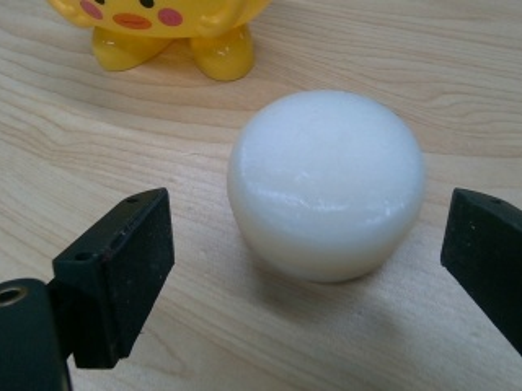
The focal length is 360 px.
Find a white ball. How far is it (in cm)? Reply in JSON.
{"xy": [328, 175], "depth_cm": 10.9}
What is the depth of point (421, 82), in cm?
17.9
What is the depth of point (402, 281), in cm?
12.8
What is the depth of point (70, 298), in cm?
6.5
